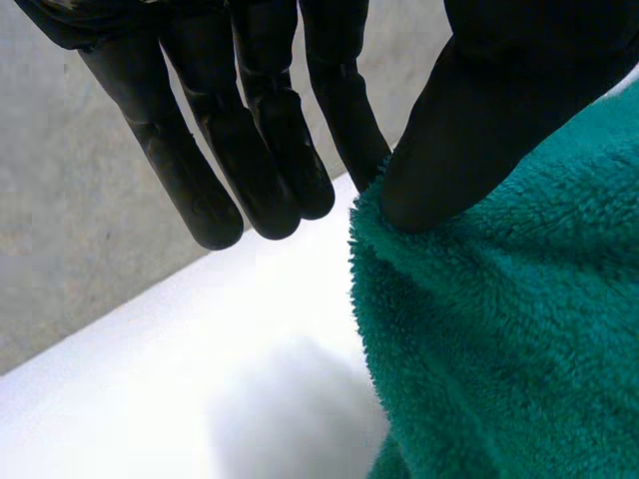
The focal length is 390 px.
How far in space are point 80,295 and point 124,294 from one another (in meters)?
0.058

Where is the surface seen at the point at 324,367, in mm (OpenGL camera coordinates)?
(3, -93, -292)

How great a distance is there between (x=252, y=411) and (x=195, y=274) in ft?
1.102

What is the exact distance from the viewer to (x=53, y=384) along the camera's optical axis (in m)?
0.450

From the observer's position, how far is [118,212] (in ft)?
1.875

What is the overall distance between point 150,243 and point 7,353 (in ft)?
0.778

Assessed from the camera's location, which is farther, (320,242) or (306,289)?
(320,242)

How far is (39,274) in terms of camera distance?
539 millimetres

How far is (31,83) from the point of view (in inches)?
19.61

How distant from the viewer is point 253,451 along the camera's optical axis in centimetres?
25.0

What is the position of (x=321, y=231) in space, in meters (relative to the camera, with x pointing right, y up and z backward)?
(0.002, 0.016, -0.525)

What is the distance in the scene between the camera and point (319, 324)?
0.341m

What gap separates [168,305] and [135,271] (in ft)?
0.389

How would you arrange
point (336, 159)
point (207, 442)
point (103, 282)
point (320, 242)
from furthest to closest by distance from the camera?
point (336, 159) → point (103, 282) → point (320, 242) → point (207, 442)

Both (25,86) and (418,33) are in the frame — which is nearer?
(25,86)

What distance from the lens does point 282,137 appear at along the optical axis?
5.38 inches

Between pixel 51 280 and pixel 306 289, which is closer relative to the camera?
pixel 306 289

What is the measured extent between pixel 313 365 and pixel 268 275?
0.190 metres

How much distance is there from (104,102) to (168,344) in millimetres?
354

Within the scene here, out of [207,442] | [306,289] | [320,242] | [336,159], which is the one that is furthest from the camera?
[336,159]

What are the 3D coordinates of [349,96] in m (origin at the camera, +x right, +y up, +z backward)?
(0.011, 0.054, -0.145)

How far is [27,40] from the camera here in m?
0.489

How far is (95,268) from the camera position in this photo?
1.870 ft
